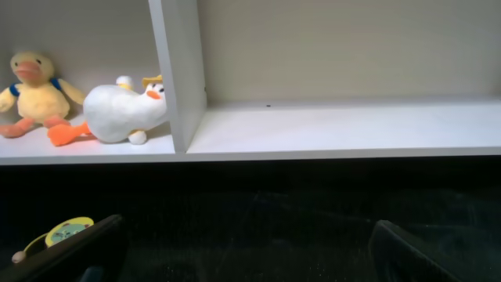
If a hook dragged the round yellow cat-faced rattle drum horizontally until it lined up with the picture's centre, would it move right or left?
Answer:
right
Which way should the gripper move sideways to back away from the duck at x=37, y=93, right or left, from the camera's view?
Answer:
right
Counting pixel columns from the left edge, does the round yellow cat-faced rattle drum come after the middle column?
Answer:
no
